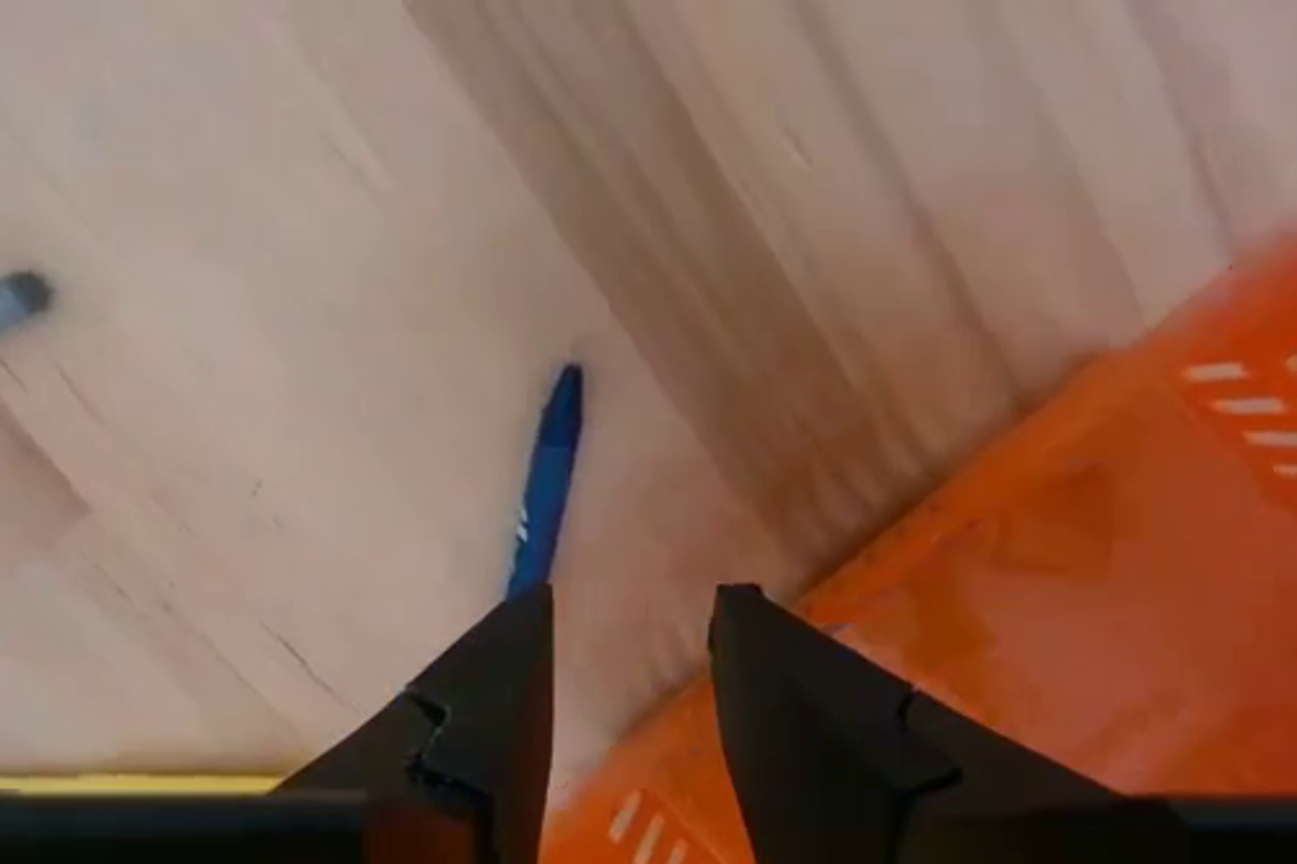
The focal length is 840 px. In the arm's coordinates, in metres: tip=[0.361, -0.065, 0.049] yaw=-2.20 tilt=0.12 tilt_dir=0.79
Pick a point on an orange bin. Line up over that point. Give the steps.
Orange bin: at (1129, 595)
Where the gripper would land: (653, 480)
Error right in the image ≈ 0.090 m
Error up in the image ≈ -0.020 m
Image right, in the arm's axes = (cos(yaw), sin(yaw)) = (cos(-2.20), sin(-2.20)) = (-0.589, -0.808)
Image up, in the arm's axes = (-sin(yaw), cos(yaw)) = (0.808, -0.589)
Move = error right * image right + error up * image up = 0.090 * (-0.589, -0.808) + (-0.020) * (0.808, -0.589) = (-0.069, -0.061) m
Goal = tip + move = (0.361, -0.065) + (-0.069, -0.061) = (0.292, -0.126) m
Distance to move = sqrt((-0.069)^2 + (-0.061)^2) = 0.092 m
Lined up to begin with (within 0.02 m)? 0.092 >= 0.02, so no
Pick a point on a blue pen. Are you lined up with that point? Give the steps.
Blue pen: at (559, 419)
Where the gripper would land: (653, 480)
Error right in the image ≈ -0.018 m
Error up in the image ≈ 0.013 m
Image right, in the arm's axes = (cos(yaw), sin(yaw)) = (cos(-2.20), sin(-2.20)) = (-0.589, -0.808)
Image up, in the arm's axes = (-sin(yaw), cos(yaw)) = (0.808, -0.589)
Move = error right * image right + error up * image up = -0.018 * (-0.589, -0.808) + 0.013 * (0.808, -0.589) = (0.021, 0.007) m
Goal = tip + move = (0.361, -0.065) + (0.021, 0.007) = (0.382, -0.058) m
Distance to move = sqrt(0.021^2 + 0.007^2) = 0.022 m
Lined up (within 0.02 m)? 0.022 >= 0.02, so no
